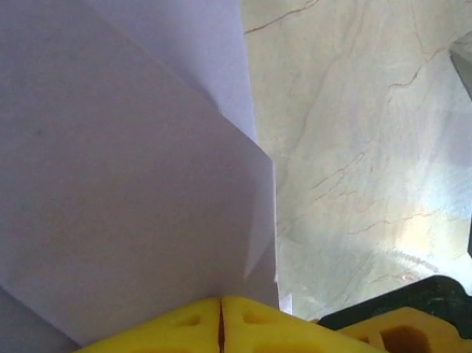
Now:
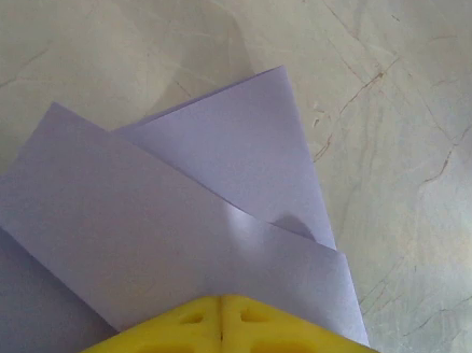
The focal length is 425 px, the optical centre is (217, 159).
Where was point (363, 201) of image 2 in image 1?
[340, 77]
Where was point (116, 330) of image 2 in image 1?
moved
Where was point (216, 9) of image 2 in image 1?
out of view
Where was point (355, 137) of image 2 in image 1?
[345, 3]
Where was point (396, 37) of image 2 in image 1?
out of view
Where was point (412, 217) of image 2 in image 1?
[378, 116]
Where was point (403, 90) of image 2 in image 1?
out of view
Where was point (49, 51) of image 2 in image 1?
out of view
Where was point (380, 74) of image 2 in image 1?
out of view
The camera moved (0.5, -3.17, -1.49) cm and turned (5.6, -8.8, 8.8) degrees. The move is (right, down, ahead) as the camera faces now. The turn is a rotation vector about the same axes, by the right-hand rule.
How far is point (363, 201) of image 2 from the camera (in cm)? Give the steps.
Match in image 1: (340, 77)
Lens distortion: small
Without the rotation = (340, 77) rotated by (-5.6, 8.8, -8.8) degrees = (400, 92)
Parallax in y = 92 − 201 = -109 px
Pixels from centre = 92 − 159 = -67 px
Depth = (focal length × move down − pixels from centre × move ahead) / parallax = (425 × (-3.17) − (-67) × (-1.49)) / (-109) = (-1347.25 − 99.83) / (-109) = -1447.08 / (-109) = 13.3 cm
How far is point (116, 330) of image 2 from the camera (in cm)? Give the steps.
Match in image 1: it moved, so can't triangulate
Estimated depth ≈ 7.8 cm
